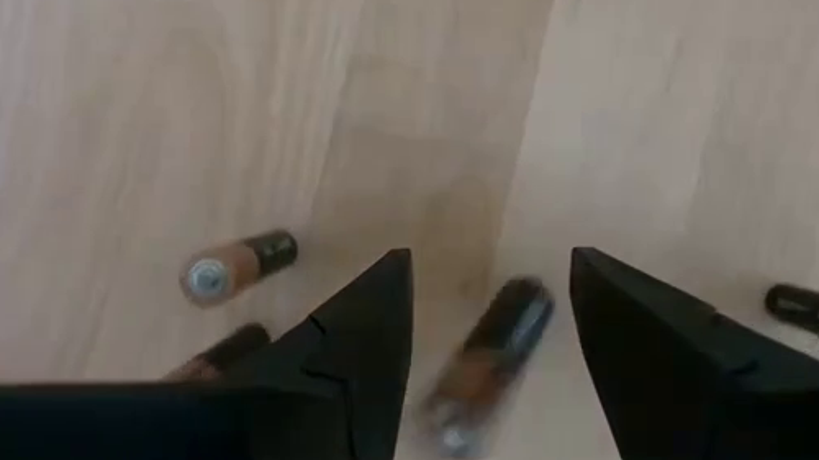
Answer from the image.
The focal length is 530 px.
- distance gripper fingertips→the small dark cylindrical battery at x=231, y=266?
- Roughly 50 millimetres
